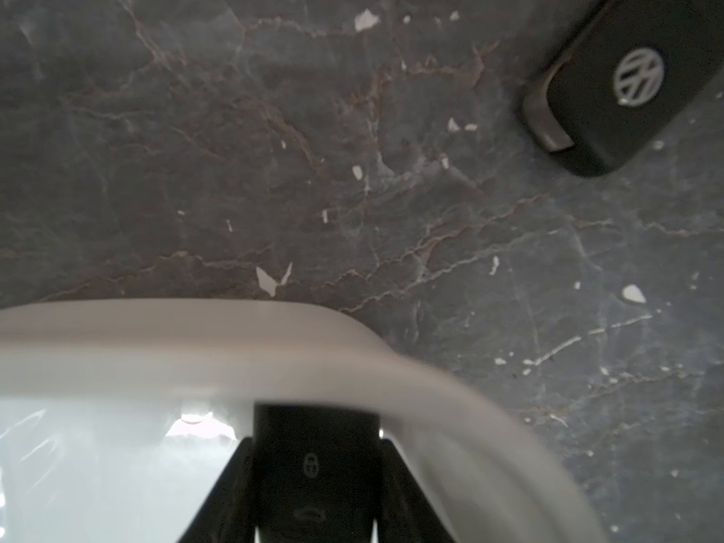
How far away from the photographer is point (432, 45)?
94 millimetres

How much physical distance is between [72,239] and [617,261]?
0.575 ft

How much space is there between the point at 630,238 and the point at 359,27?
0.356 ft

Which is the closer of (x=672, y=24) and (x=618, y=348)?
(x=672, y=24)

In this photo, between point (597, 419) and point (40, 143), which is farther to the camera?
point (597, 419)

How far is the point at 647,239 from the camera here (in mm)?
119

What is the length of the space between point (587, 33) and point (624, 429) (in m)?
0.128

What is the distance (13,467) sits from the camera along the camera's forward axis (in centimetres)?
8.4

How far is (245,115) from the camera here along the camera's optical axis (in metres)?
0.086

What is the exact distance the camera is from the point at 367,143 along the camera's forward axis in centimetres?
9.5

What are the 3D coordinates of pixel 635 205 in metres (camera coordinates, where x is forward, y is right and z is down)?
(0.116, 0.088, -0.020)

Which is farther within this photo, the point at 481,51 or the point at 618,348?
the point at 618,348

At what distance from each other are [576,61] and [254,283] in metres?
0.104

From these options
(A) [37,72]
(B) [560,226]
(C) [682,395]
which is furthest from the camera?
(C) [682,395]

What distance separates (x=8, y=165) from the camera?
7.5 cm

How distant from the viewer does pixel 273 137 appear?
0.089 meters

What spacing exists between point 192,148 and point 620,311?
15.1 cm

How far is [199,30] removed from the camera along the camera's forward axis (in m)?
0.080

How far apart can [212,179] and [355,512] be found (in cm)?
9.4

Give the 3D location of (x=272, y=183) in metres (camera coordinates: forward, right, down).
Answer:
(0.091, -0.027, -0.025)

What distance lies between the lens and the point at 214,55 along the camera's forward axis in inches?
3.23

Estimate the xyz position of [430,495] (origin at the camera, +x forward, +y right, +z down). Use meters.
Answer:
(0.119, 0.024, 0.077)

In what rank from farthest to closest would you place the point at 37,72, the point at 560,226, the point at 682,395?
the point at 682,395 > the point at 560,226 > the point at 37,72
